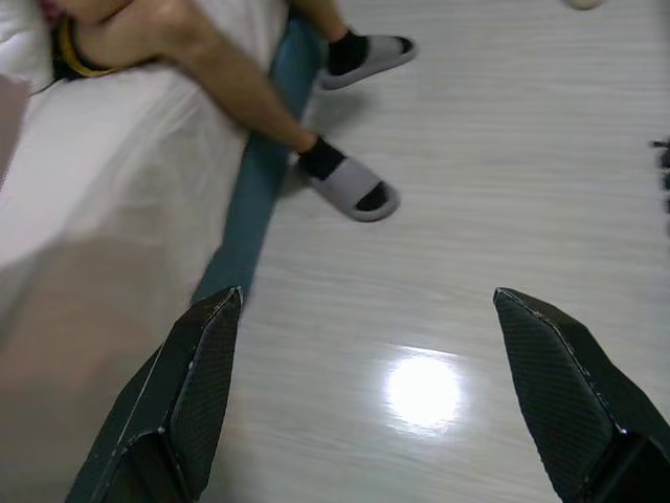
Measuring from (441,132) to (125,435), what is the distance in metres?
0.98

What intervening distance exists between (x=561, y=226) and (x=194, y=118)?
0.71 m

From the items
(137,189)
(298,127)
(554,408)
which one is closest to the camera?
(554,408)

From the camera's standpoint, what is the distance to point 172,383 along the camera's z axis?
0.07 metres

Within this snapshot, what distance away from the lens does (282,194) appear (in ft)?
3.28

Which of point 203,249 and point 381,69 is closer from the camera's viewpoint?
point 203,249

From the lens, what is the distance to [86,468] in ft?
0.21

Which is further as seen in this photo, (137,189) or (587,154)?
(587,154)

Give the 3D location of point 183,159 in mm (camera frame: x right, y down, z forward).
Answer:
(-246, -140, 690)

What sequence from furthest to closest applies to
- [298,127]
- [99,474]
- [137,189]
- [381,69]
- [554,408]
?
1. [381,69]
2. [298,127]
3. [137,189]
4. [554,408]
5. [99,474]

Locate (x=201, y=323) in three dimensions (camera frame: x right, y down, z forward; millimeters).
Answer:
(-28, 16, 89)

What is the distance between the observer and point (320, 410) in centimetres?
80.2

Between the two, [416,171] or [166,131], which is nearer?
[166,131]

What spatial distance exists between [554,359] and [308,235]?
0.86 m

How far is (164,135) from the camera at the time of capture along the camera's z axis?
2.132ft

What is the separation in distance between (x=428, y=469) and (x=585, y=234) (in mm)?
521

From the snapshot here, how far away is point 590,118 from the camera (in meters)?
0.90

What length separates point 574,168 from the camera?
86.0cm

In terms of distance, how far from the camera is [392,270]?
851 mm

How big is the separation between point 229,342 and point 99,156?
1.928 feet

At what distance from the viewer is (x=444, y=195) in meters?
0.89

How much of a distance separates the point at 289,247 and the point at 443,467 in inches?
20.55

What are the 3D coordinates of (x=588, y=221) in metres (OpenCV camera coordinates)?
(0.491, -0.047, 0.813)
